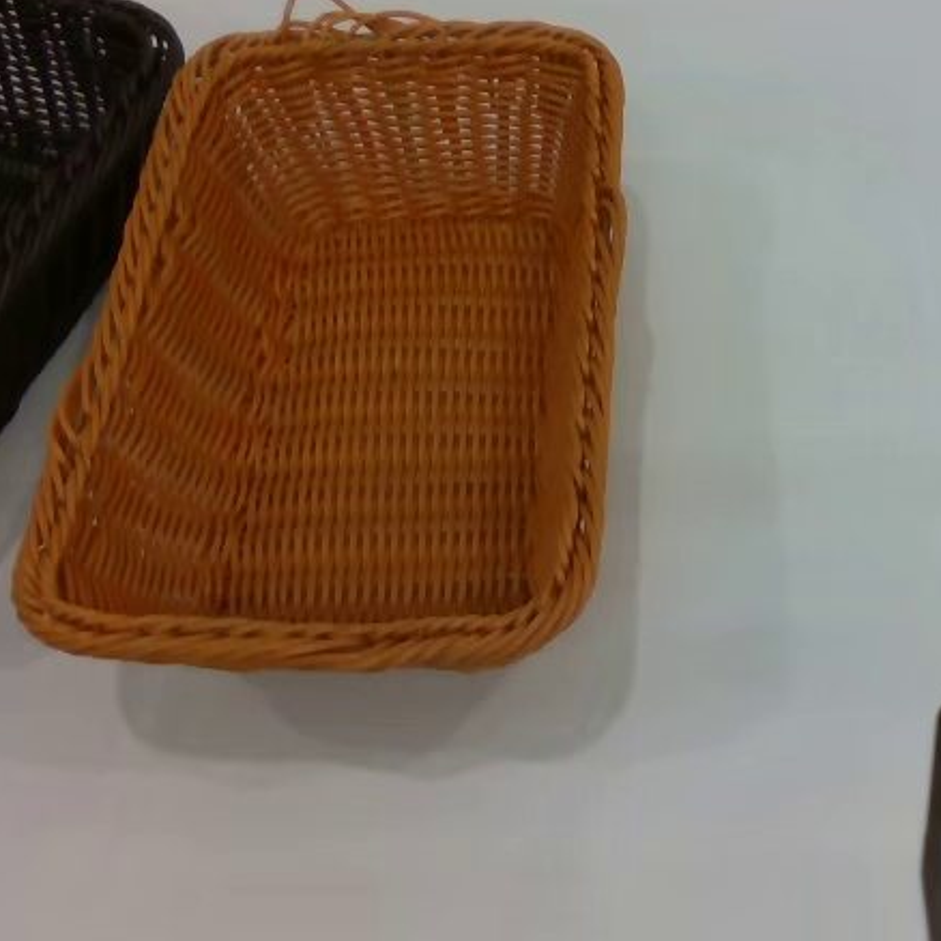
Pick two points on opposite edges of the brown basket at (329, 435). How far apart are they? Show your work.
True size ~ 20.6 cm
Edges: (108, 305), (608, 387)
Apparent size = sqrt((608 - 108)**2 + (387 - 305)**2) = 507 px
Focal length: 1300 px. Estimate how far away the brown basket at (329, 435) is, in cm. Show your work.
Depth = focal length * true size / apparent size = 1300 * 20.6 / 507 = 52.8 cm
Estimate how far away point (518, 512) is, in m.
0.540
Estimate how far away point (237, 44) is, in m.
0.602
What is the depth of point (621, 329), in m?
0.591
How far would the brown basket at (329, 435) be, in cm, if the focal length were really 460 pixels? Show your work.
Depth = focal length * true size / apparent size = 460 * 20.6 / 507 = 18.7 cm
